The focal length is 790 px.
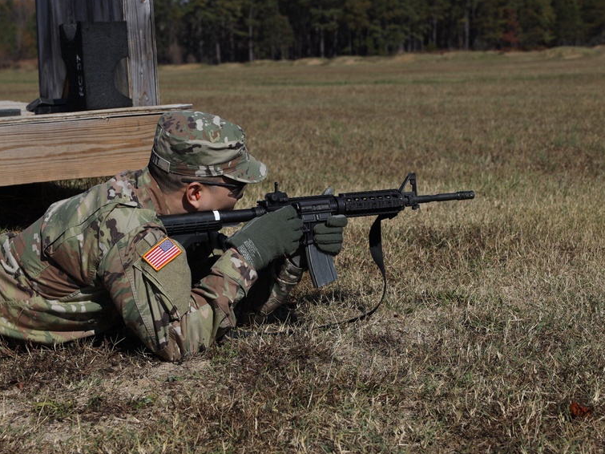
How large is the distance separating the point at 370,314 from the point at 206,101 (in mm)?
23318

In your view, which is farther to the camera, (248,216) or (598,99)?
(598,99)

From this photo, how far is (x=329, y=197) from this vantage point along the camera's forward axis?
13.6ft

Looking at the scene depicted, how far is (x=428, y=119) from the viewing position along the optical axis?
56.6ft

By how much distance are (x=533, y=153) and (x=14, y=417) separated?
9.26 meters

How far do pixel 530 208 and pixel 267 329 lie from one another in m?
3.62

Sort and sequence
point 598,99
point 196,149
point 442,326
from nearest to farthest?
point 196,149, point 442,326, point 598,99

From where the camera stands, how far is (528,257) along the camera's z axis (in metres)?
5.70

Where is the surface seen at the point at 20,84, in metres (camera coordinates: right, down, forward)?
(-16.57, -8.36, 46.89)

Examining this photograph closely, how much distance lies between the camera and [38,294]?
3.86m

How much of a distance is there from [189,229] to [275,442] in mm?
1219

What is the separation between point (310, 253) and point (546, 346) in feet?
4.35

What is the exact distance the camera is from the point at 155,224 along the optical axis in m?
3.67

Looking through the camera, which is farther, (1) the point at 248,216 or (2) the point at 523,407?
(1) the point at 248,216

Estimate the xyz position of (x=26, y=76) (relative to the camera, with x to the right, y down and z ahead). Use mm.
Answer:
(-21664, -11776, 62540)

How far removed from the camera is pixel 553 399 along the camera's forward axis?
347 cm

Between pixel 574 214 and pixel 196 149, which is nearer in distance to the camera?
pixel 196 149

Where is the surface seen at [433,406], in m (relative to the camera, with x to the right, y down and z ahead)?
(0.57, 0.79, 3.45)

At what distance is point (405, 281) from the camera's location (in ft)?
17.2

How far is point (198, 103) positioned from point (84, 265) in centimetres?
2284

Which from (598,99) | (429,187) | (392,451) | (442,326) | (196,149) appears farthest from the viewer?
(598,99)

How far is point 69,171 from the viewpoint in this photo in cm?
570

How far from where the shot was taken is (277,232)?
12.9ft
